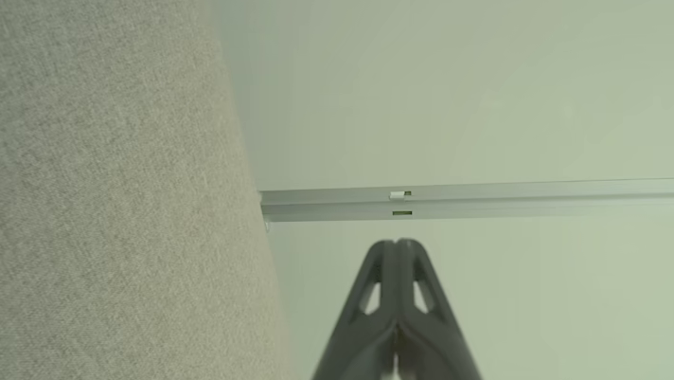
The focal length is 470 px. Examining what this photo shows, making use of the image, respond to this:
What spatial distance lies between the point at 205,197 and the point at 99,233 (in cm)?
10.6

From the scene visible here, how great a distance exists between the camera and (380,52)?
2.116 feet

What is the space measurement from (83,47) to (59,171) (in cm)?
5.7

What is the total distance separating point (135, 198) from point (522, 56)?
0.534 m

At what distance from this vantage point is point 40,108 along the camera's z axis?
18.3cm

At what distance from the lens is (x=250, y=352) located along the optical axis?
36.4cm

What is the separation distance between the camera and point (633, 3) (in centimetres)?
54.1

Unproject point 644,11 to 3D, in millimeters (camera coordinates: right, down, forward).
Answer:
(374, -219, 541)

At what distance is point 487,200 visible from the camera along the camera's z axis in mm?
708

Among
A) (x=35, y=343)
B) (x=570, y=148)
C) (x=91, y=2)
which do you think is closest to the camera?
(x=35, y=343)

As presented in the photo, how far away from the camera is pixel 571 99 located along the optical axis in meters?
0.611

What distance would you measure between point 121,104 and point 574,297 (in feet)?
2.510

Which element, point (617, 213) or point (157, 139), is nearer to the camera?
point (157, 139)

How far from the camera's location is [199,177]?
1.003 ft

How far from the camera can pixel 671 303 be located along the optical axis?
2.392 ft

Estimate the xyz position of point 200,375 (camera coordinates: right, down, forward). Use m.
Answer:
(-0.083, 0.114, 0.281)

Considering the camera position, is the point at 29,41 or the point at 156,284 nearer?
the point at 29,41

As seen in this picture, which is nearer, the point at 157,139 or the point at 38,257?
the point at 38,257

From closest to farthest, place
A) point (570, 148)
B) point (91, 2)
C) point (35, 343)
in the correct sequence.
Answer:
point (35, 343)
point (91, 2)
point (570, 148)

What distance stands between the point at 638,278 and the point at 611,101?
322 millimetres

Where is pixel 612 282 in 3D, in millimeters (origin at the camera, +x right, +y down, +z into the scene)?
(469, 156, 731)

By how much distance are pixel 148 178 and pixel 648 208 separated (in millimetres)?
700

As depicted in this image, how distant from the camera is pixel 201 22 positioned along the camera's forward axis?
13.10 inches
